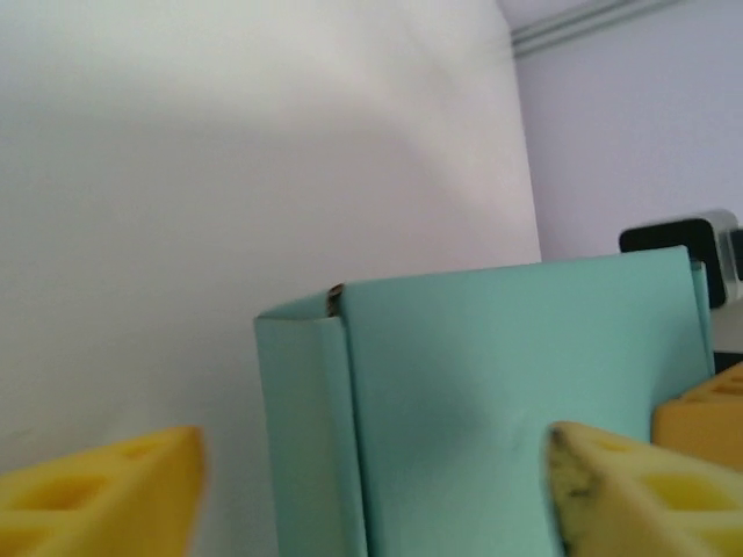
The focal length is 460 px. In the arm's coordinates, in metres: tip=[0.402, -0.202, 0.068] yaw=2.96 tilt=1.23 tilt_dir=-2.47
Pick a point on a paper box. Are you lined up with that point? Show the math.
Paper box: at (499, 407)
Where the gripper would land if lowered straight down: (376, 447)
Error right in the image ≈ 0.016 m
Error up in the image ≈ 0.008 m
Image right, in the arm's axes = (cos(yaw), sin(yaw)) = (cos(2.96), sin(2.96)) = (-0.984, 0.181)
Image up, in the arm's axes = (-sin(yaw), cos(yaw)) = (-0.181, -0.984)
Move = error right × image right + error up × image up = 0.016 × (-0.984, 0.181) + 0.008 × (-0.181, -0.984) = (-0.017, -0.005) m
Target = tip + move = (0.402, -0.202) + (-0.017, -0.005) = (0.385, -0.207) m
Distance to move = √((-0.017)² + (-0.005)²) = 0.018 m
Lined up (within 0.02 m)? 0.018 < 0.02, so yes
